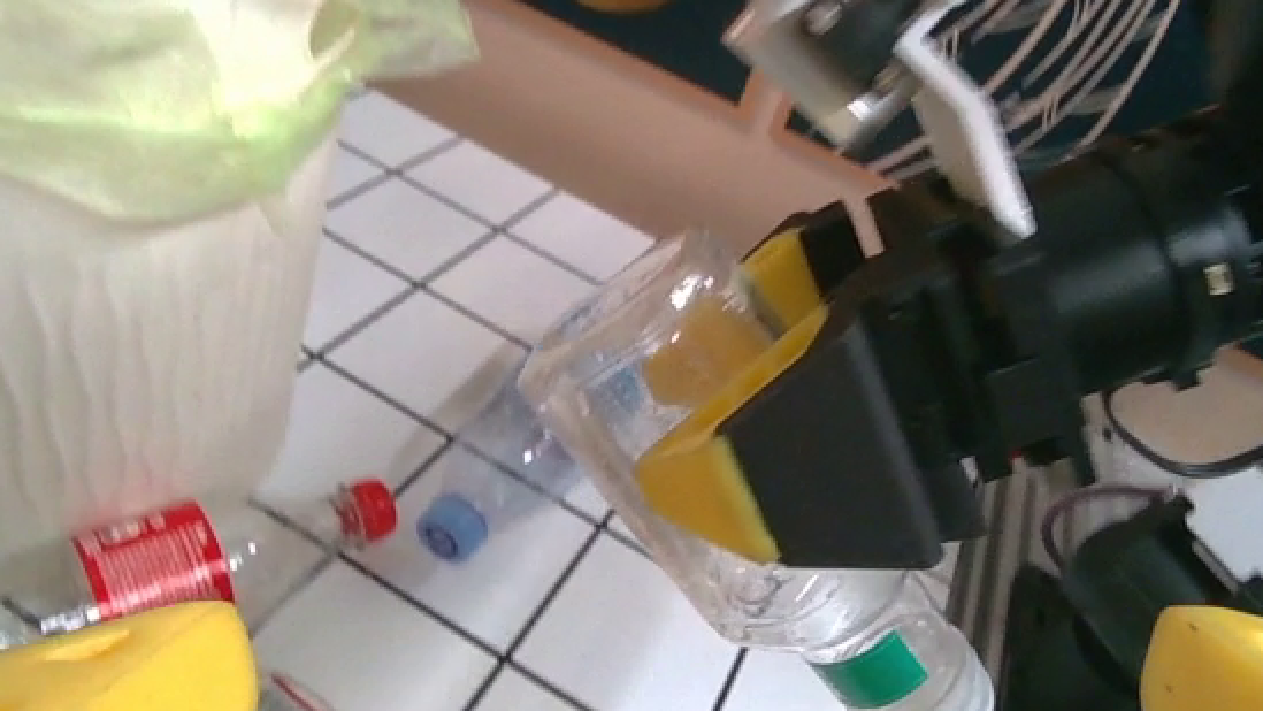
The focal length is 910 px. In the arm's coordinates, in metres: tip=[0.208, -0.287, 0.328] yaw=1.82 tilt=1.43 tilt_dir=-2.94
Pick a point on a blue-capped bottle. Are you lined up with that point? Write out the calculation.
Blue-capped bottle: pixel (488, 472)
Going straight down, the gripper lands: below the image
Error right in the image ≈ -0.022 m
Error up in the image ≈ 0.314 m
Image right, in the arm's axes = (cos(yaw), sin(yaw)) = (cos(1.82), sin(1.82)) = (-0.247, 0.969)
Image up, in the arm's axes = (-sin(yaw), cos(yaw)) = (-0.969, -0.247)
Move = error right × image right + error up × image up = -0.022 × (-0.247, 0.969) + 0.314 × (-0.969, -0.247) = (-0.299, -0.099) m
Goal = tip + move = (0.208, -0.287) + (-0.299, -0.099) = (-0.091, -0.386) m
Distance to move = √((-0.299)² + (-0.099)²) = 0.315 m
Lined up (within 0.02 m)? 0.315 ≥ 0.02, so no
